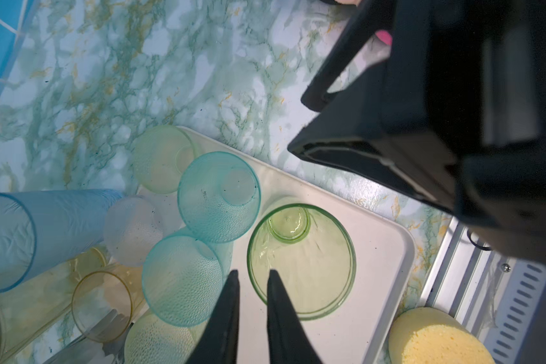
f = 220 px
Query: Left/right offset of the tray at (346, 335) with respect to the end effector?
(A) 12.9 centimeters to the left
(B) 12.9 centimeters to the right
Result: B
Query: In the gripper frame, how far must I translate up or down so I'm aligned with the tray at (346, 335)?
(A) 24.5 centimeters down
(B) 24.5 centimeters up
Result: A
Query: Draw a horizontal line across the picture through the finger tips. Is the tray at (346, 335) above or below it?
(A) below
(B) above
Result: A
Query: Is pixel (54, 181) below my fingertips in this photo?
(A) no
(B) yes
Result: A
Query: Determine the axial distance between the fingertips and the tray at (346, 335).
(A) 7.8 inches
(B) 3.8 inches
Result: B
